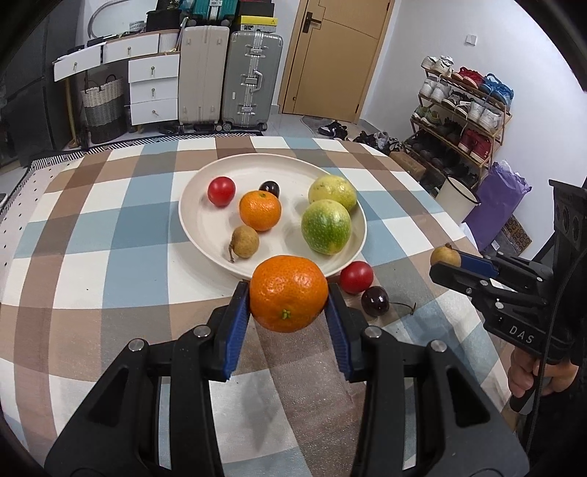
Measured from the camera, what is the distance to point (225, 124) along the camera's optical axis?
148.0cm

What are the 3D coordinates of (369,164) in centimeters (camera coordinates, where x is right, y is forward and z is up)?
(16.3, 41.7, 13.2)

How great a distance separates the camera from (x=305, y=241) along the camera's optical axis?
0.213 metres

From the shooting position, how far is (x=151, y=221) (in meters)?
0.214

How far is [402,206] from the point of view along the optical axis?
13.03 inches

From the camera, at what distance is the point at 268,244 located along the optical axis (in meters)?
0.220

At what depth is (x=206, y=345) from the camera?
0.074 meters

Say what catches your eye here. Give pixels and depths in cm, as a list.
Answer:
- checked tablecloth (121, 257): 17.6 cm
- mandarin (288, 293): 9.9 cm
- plate (198, 228): 21.1 cm

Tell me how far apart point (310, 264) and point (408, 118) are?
2.299m

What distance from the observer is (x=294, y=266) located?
0.107m

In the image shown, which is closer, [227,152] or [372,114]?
[227,152]

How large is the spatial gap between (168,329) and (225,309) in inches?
3.41

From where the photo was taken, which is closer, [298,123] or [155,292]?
[155,292]

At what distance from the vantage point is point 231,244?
190 mm

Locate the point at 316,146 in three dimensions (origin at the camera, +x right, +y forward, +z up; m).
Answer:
(0.056, 0.416, 0.162)

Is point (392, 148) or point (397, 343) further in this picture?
point (392, 148)

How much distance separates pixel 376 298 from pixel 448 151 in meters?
1.693

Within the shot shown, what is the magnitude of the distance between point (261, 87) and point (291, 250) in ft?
4.907
